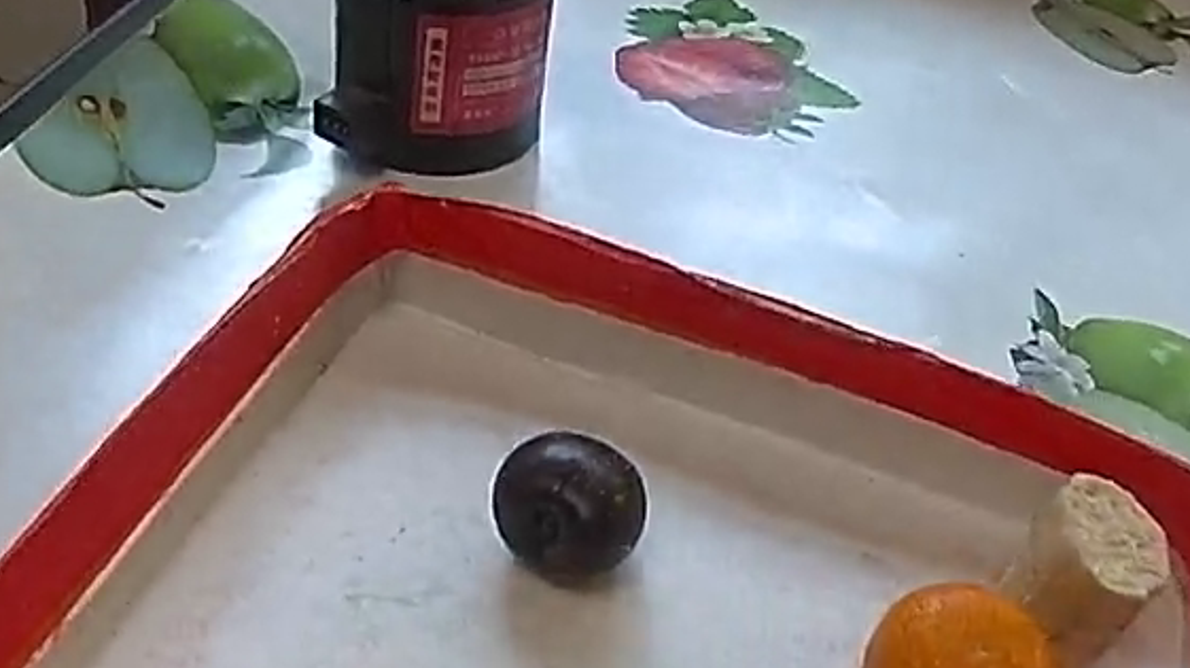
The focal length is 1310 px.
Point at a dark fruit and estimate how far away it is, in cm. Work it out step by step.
Pixel: (573, 503)
Opposite edges: (493, 506), (645, 506)
Size in the image = 645 - 493 = 152 px
Actual size: about 2.7 cm
Depth = focal length * actual size / size in the image = 1310 * 2.7 / 152 = 23.3 cm
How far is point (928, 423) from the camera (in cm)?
26.3
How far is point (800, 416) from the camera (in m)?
0.27
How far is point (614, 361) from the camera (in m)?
0.28
